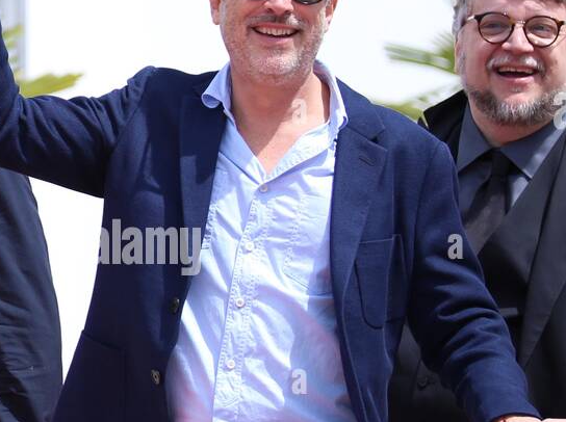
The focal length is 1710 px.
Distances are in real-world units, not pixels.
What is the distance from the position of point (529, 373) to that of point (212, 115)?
836 mm

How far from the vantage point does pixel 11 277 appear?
332 centimetres

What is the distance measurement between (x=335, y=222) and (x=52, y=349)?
81 centimetres

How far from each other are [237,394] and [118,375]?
8.2 inches

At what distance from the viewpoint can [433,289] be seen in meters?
2.99

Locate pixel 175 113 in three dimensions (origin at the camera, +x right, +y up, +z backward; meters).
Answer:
(-0.19, 0.17, -2.97)

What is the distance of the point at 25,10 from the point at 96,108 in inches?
127

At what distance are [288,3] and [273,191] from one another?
0.31 meters

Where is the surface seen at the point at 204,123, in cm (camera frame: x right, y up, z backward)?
(-13, 15, -294)

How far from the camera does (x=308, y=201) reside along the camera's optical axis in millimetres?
2873

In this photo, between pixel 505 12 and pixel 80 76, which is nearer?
pixel 505 12

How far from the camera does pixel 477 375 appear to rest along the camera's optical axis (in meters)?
2.94

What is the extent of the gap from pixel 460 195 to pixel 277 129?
680 mm

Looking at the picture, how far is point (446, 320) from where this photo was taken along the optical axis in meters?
2.98

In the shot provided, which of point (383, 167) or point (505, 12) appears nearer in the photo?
point (383, 167)

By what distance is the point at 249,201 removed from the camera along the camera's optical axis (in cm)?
287

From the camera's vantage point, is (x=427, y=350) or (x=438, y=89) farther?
(x=438, y=89)

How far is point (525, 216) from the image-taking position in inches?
133

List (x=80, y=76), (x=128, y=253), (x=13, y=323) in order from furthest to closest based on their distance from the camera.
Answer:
(x=80, y=76), (x=13, y=323), (x=128, y=253)

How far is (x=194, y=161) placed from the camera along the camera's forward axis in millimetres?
2888

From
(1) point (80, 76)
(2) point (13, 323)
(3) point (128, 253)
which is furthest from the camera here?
(1) point (80, 76)

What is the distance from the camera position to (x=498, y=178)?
11.5 feet

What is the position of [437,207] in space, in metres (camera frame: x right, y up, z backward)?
(0.27, 0.01, -3.02)
